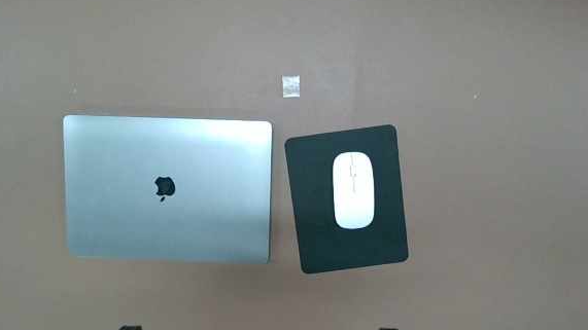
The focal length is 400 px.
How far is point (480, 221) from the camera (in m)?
0.594
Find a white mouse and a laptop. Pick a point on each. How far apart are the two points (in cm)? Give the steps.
White mouse: pixel (352, 167), depth ~ 58.5 cm
Laptop: pixel (170, 189), depth ~ 58.4 cm
Offset in the image plane ~ 26.9 cm
Depth offset = 58.5 - 58.4 = 0.1 cm
Straight-line distance = sqrt(offset in the image plane**2 + depth offset**2) = sqrt(26.9**2 + 0.1**2) = 26.9 cm
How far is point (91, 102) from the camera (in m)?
0.581
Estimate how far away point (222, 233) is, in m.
0.592
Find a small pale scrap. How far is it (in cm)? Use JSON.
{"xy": [290, 81], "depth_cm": 57.3}
